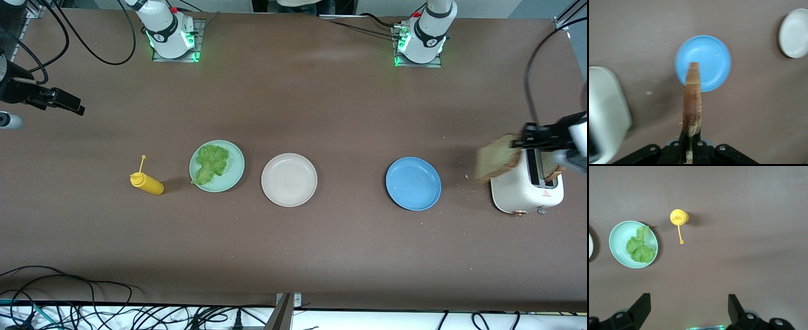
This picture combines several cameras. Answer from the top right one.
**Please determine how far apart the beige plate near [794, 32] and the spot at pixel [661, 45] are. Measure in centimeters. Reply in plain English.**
The straight-line distance between the beige plate near [794, 32] and the spot at pixel [661, 45] is 57.3 centimeters.

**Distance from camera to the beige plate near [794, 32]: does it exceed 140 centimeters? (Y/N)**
N

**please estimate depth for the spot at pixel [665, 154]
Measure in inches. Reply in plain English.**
The estimated depth of the spot at pixel [665, 154] from the camera is 3.8 inches.

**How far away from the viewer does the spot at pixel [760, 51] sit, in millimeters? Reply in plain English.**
The distance from the camera to the spot at pixel [760, 51] is 556 millimeters.

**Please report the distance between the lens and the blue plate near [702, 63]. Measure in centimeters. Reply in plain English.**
Along the camera's viewing axis, the blue plate near [702, 63] is 48.4 centimeters out.

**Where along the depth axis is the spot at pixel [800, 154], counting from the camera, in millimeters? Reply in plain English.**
Seen from the camera, the spot at pixel [800, 154] lies at a depth of 788 millimeters.

